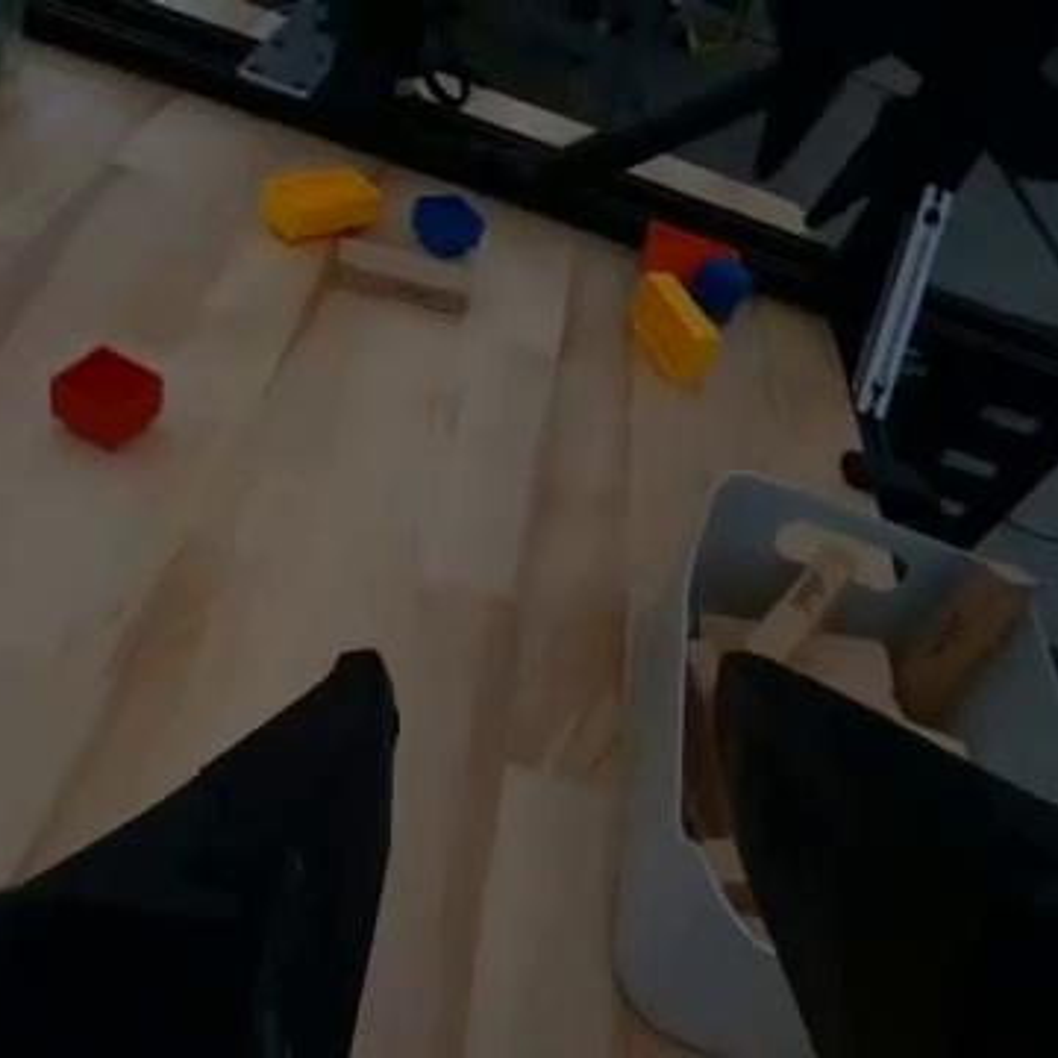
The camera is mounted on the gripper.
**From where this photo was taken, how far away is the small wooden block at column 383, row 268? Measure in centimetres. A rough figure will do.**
53 centimetres

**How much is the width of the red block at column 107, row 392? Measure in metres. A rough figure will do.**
0.04 metres

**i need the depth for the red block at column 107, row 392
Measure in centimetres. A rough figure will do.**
39 centimetres

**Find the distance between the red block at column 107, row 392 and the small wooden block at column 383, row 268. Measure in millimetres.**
194 millimetres

